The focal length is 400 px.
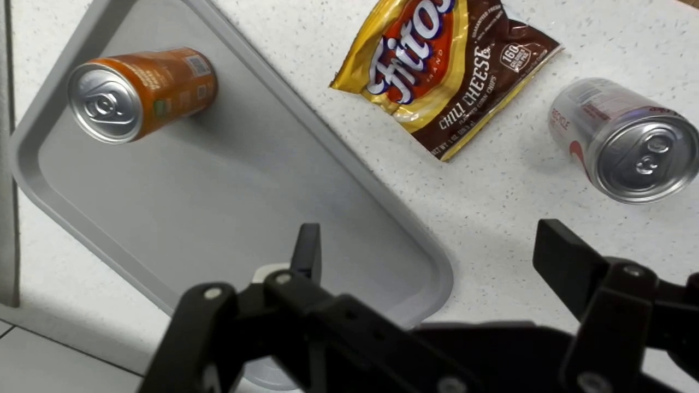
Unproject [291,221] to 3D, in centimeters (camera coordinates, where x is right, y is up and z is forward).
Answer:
(-5.9, -2.4, 38.9)

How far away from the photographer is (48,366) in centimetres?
50.3

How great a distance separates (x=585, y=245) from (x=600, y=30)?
8.66 inches

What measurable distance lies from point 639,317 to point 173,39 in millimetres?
361

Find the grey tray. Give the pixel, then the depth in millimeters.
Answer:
(235, 213), 397 millimeters

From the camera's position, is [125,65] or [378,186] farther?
[378,186]

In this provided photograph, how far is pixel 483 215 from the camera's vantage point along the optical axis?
35.5 centimetres

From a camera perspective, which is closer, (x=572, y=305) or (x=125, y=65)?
(x=572, y=305)

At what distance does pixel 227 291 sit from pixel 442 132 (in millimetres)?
244

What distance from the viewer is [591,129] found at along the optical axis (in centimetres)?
23.6

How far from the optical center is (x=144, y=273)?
0.45m

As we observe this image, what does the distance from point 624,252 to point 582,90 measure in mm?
159

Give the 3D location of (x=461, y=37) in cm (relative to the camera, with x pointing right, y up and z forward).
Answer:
(7.6, 11.1, 27.8)

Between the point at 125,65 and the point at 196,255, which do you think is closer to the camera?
the point at 125,65

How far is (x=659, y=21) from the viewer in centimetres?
27.3

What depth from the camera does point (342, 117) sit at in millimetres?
339

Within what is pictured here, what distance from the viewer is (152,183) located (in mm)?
399

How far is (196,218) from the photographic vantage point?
407 millimetres
